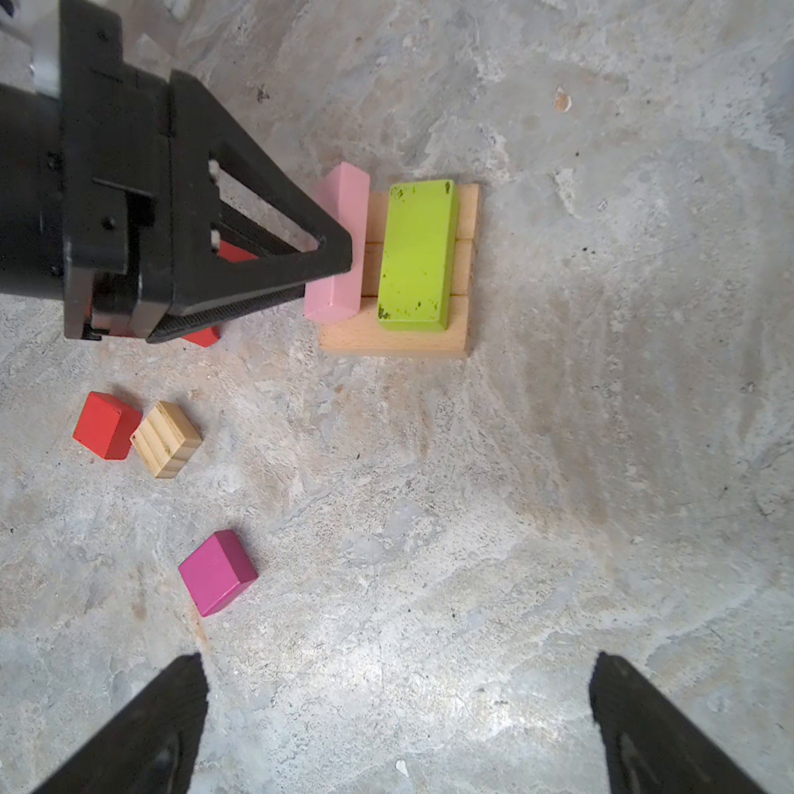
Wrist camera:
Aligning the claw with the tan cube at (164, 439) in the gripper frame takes 12.8 centimetres left and 3.1 centimetres down.
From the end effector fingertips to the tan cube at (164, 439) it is 20.8 centimetres.
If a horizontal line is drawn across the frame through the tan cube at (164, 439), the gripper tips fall below it.
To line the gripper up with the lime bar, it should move 1.1 centimetres right and 5.5 centimetres up.
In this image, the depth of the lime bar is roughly 19.7 centimetres.
